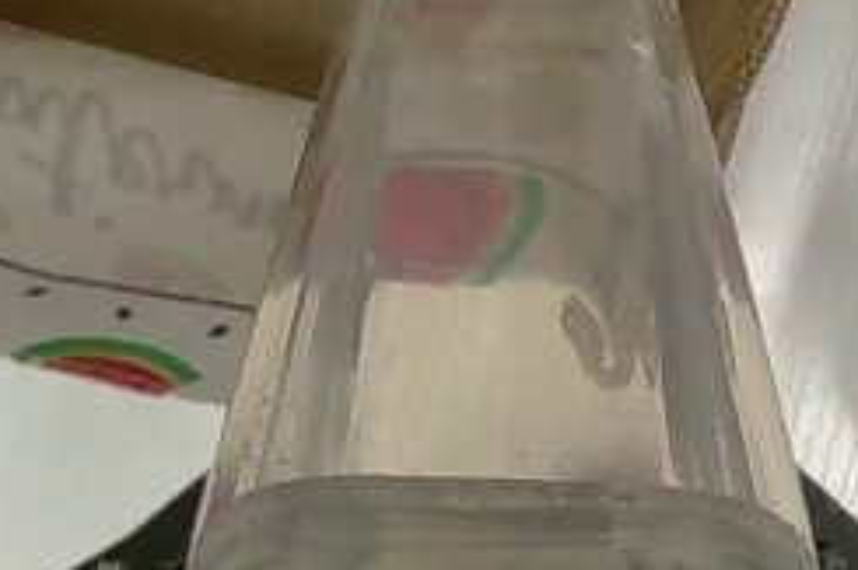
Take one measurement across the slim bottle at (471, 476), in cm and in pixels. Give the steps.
Actual size ≈ 4.4 cm
Edge pixels: (214, 478), (792, 474)
Size in pixels = √((792 − 214)² + (478 − 474)²) = 578 px
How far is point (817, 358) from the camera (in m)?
0.383
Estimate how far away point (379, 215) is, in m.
0.131
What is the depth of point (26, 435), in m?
0.403
